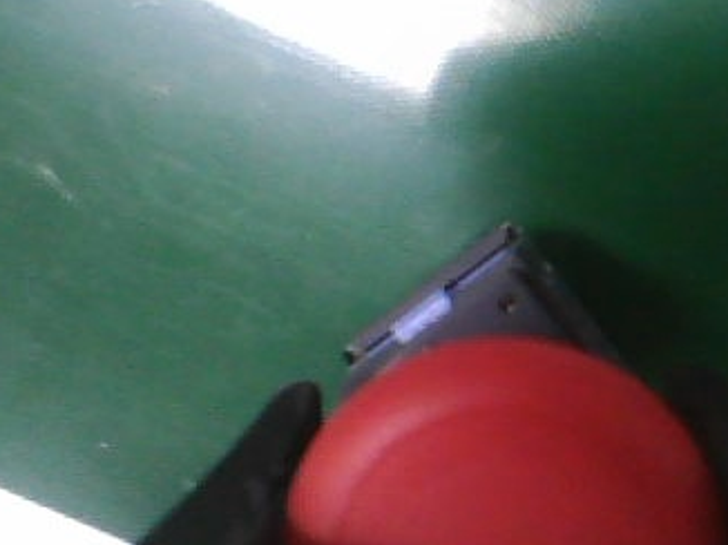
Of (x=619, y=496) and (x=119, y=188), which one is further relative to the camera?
(x=119, y=188)

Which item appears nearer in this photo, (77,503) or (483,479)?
(483,479)

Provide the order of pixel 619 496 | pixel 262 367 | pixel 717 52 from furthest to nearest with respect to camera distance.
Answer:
1. pixel 262 367
2. pixel 717 52
3. pixel 619 496

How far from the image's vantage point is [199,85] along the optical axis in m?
0.176

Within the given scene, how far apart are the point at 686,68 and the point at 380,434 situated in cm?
9.6

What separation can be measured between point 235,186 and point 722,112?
7.7 centimetres

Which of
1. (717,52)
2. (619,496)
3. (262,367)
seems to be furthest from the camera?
(262,367)

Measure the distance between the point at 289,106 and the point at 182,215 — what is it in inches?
0.97

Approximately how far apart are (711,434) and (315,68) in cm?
9.6

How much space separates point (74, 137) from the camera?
0.593 feet

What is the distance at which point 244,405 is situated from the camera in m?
0.183

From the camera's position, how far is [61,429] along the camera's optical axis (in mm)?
189

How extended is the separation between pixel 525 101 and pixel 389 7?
0.026m

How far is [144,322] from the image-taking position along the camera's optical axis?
0.603 feet

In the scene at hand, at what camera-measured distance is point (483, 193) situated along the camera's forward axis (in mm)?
171

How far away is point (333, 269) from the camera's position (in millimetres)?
177

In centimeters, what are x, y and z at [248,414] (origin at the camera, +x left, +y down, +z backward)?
(1.8, 2.2, -18.4)

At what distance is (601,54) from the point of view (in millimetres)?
164

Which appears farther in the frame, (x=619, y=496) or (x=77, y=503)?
(x=77, y=503)

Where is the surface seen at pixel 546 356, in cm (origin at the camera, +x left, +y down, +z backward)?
(-1.6, 0.7, -9.4)

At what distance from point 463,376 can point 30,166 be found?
0.367 ft

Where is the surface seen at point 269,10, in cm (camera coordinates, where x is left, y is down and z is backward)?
(1.5, -4.1, -17.2)

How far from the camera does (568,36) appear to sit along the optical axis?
16.5 cm
